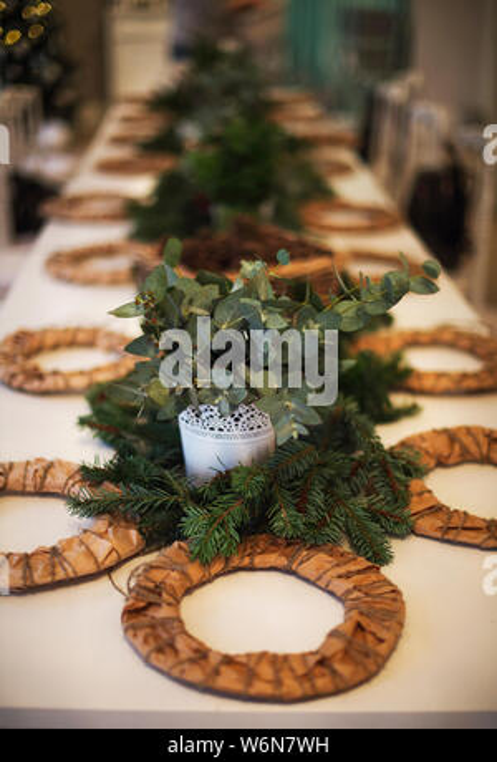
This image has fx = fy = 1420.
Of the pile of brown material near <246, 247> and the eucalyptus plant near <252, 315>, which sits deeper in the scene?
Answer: The pile of brown material
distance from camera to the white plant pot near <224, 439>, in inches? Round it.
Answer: About 71 inches
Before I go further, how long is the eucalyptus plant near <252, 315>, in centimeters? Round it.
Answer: About 38 centimeters
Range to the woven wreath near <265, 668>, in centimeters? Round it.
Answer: About 154 centimeters
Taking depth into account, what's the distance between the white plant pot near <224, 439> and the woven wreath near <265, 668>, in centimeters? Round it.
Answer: About 36 centimeters
